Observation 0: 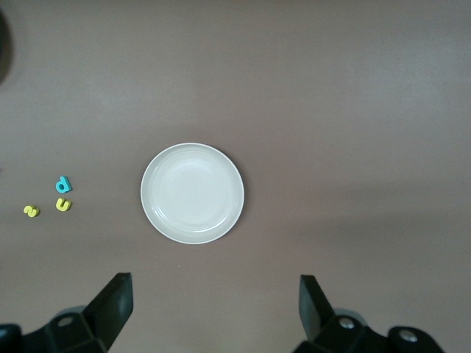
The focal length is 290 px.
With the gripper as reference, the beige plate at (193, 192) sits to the left.
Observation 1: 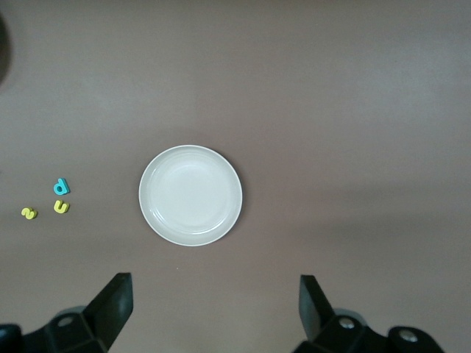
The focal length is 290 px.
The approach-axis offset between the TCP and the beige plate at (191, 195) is 400 mm.
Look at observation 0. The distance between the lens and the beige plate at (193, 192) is 562 mm.
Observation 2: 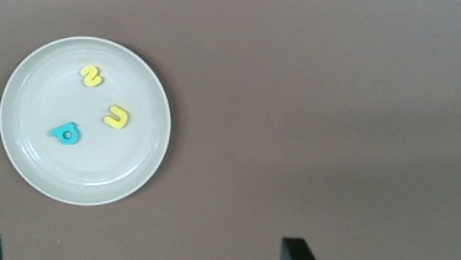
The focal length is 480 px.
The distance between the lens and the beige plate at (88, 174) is 571 mm.
